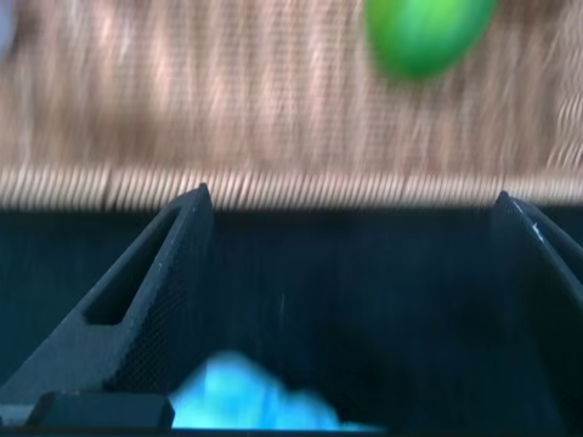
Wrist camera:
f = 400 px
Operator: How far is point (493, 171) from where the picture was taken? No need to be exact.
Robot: 25 centimetres
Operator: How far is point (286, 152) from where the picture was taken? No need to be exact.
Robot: 24 centimetres
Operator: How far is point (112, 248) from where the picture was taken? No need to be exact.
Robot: 23 centimetres
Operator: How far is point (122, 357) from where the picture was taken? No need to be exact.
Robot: 7 centimetres
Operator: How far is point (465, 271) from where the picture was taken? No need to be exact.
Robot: 25 centimetres
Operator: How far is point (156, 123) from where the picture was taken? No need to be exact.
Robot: 23 centimetres
